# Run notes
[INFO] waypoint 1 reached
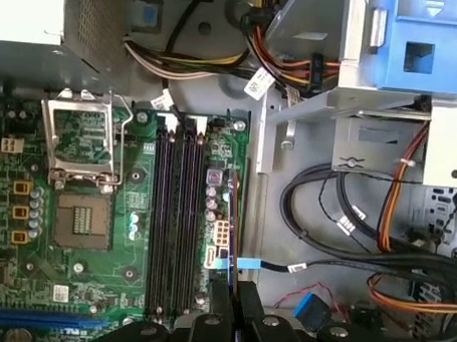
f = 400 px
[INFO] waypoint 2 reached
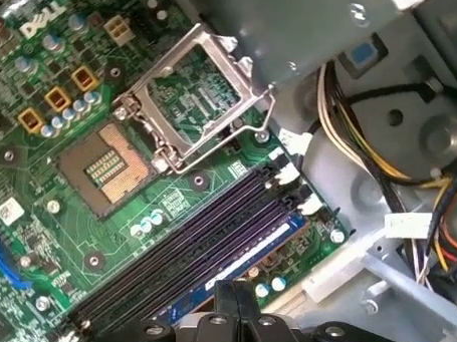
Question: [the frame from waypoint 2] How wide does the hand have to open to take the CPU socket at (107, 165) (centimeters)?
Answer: 4.0 centimetres

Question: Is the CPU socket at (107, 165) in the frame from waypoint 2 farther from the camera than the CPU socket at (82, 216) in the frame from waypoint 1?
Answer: No

